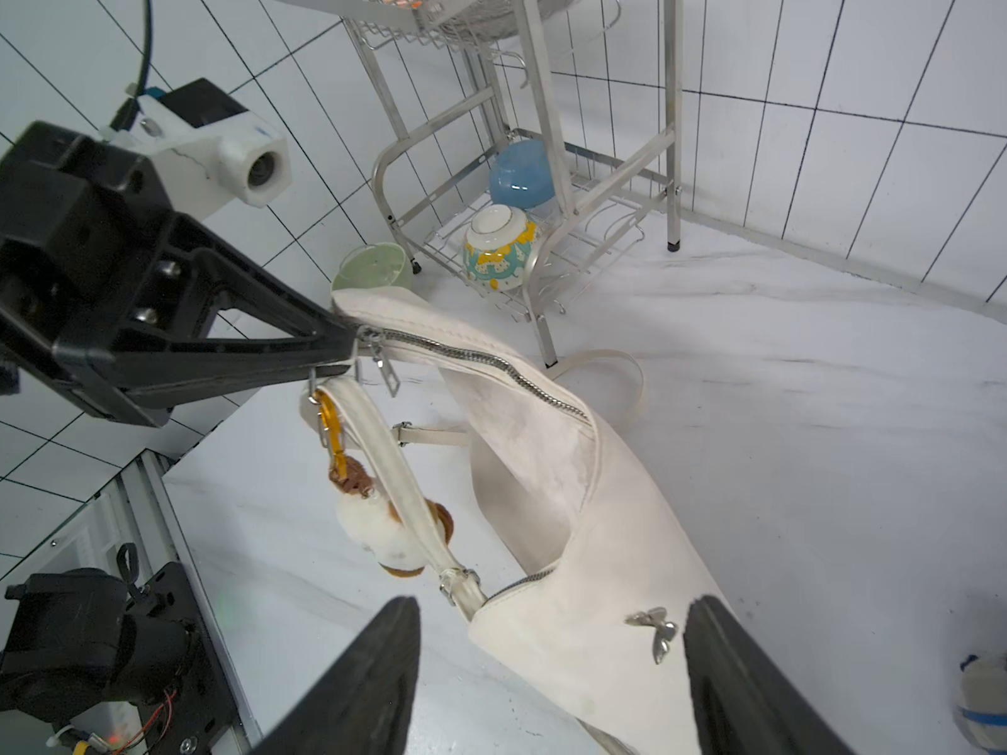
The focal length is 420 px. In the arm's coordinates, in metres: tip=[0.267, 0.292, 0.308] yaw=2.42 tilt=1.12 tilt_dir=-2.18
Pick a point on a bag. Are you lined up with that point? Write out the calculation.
Bag: pixel (579, 627)
Spot straight below the gripper: (617, 673)
Offset right in the picture ≈ -0.016 m
Offset up in the picture ≈ 0.017 m
Picture right, in the arm's axes = (cos(yaw), sin(yaw)) = (cos(2.42), sin(2.42)) = (-0.751, 0.661)
Picture up, in the arm's axes = (-sin(yaw), cos(yaw)) = (-0.661, -0.751)
Move = offset right * picture right + offset up * picture up = -0.016 * (-0.751, 0.661) + 0.017 * (-0.661, -0.751) = (0.001, -0.023) m
Goal = tip + move = (0.267, 0.292) + (0.001, -0.023) = (0.268, 0.269) m
Length of the move = sqrt(0.001^2 + (-0.023)^2) = 0.023 m
Lined up (within 0.02 m)? 0.023 >= 0.02, so no
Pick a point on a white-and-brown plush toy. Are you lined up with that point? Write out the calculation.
White-and-brown plush toy: pixel (374, 536)
Spot straight below the gripper: (617, 673)
Offset right in the picture ≈ -0.127 m
Offset up in the picture ≈ 0.058 m
Picture right, in the arm's axes = (cos(yaw), sin(yaw)) = (cos(2.42), sin(2.42)) = (-0.751, 0.661)
Picture up, in the arm's axes = (-sin(yaw), cos(yaw)) = (-0.661, -0.751)
Move = offset right * picture right + offset up * picture up = -0.127 * (-0.751, 0.661) + 0.058 * (-0.661, -0.751) = (0.057, -0.128) m
Goal = tip + move = (0.267, 0.292) + (0.057, -0.128) = (0.324, 0.164) m
Length of the move = sqrt(0.057^2 + (-0.128)^2) = 0.140 m
Lined up (within 0.02 m)? 0.140 >= 0.02, so no
